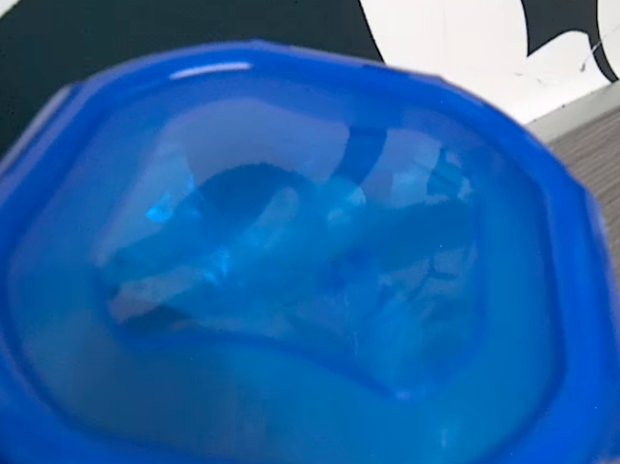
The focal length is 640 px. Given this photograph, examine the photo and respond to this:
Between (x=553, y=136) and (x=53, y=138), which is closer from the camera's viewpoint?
(x=53, y=138)

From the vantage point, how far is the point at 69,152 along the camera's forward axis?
87 mm

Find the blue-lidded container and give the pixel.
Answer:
(285,303)

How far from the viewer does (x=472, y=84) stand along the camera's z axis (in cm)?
36.2

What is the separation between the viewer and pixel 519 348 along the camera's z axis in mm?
73

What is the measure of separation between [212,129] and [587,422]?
62 mm

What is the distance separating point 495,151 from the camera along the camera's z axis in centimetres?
9.6

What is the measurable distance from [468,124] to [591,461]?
0.05 meters

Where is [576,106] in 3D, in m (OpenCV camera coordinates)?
(0.178, -0.079, 0.416)

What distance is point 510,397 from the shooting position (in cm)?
6.9

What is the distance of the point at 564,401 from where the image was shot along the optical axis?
0.227 ft

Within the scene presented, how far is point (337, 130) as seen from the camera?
98 millimetres

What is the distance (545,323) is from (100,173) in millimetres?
60

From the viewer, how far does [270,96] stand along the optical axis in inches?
4.00

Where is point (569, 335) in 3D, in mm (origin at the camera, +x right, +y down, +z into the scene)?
(31, 11, 75)
